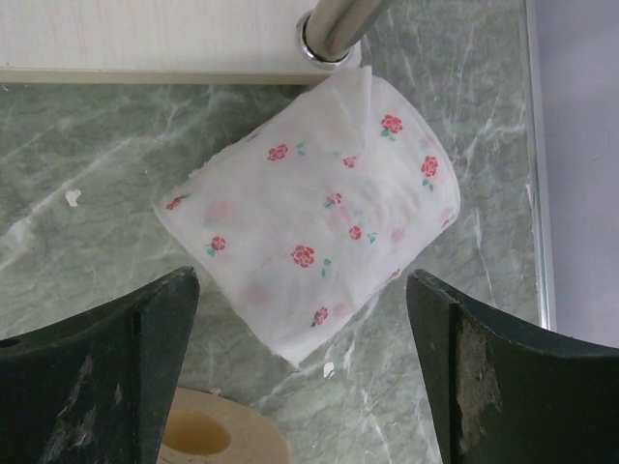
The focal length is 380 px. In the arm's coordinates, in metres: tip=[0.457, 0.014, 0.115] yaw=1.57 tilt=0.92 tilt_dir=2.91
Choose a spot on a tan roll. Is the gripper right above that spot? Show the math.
Tan roll: at (211, 429)
Where the gripper would land: (307, 271)
Gap right in the image ≈ -0.036 m
Gap up in the image ≈ -0.090 m
Image right, in the arm's axes = (cos(yaw), sin(yaw)) = (cos(1.57), sin(1.57)) = (0.001, 1.000)
Image up, in the arm's axes = (-sin(yaw), cos(yaw)) = (-1.000, 0.001)
Move = gap right * image right + gap up * image up = -0.036 * (0.001, 1.000) + (-0.090) * (-1.000, 0.001) = (0.090, -0.036) m
New position = tip + move = (0.457, 0.014) + (0.090, -0.036) = (0.547, -0.022) m
Distance to move = sqrt(0.090^2 + (-0.036)^2) = 0.097 m
Lined up (within 0.02 m)? 0.097 >= 0.02, so no
